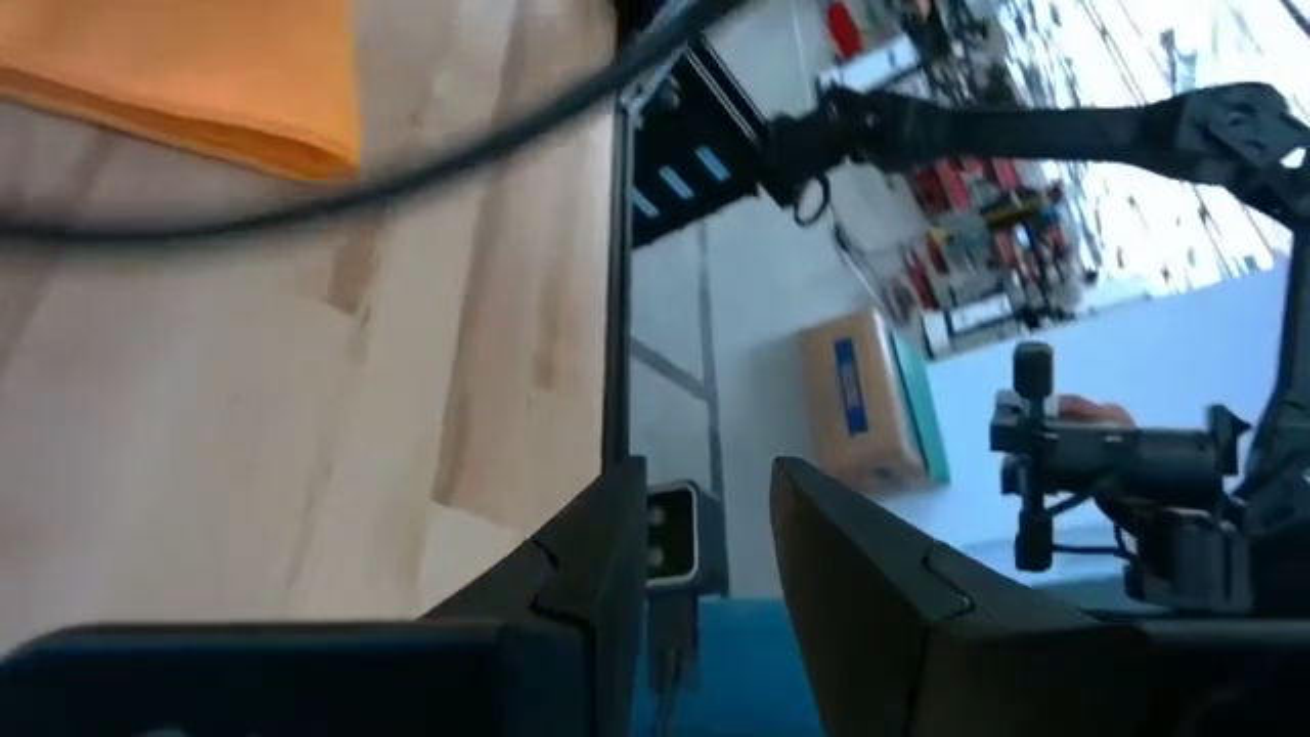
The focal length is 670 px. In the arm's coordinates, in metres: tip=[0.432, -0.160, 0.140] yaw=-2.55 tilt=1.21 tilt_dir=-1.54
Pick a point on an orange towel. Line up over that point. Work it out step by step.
Orange towel: pixel (215, 74)
Going straight down, the gripper lands at: (256, 616)
Offset right in the picture ≈ -0.072 m
Offset up in the picture ≈ 0.157 m
Picture right, in the arm's axes = (cos(yaw), sin(yaw)) = (cos(-2.55), sin(-2.55)) = (-0.830, -0.558)
Picture up, in the arm's axes = (-sin(yaw), cos(yaw)) = (0.558, -0.830)
Move = offset right × picture right + offset up × picture up = -0.072 × (-0.830, -0.558) + 0.157 × (0.558, -0.830) = (0.147, -0.090) m
New position = tip + move = (0.432, -0.160) + (0.147, -0.090) = (0.579, -0.250) m
Distance to move = √(0.147² + (-0.090)²) = 0.172 m
Lined up already (within 0.02 m)? 0.172 ≥ 0.02, so no
